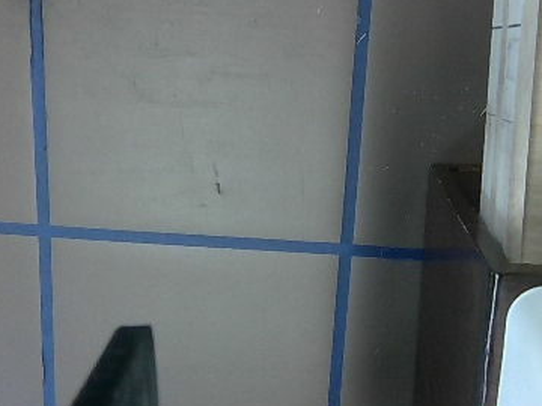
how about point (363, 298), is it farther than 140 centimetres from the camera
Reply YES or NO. NO
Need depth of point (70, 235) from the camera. 56.9 centimetres
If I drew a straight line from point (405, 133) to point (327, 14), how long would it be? 10.6 centimetres
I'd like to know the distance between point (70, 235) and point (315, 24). 25.4 centimetres
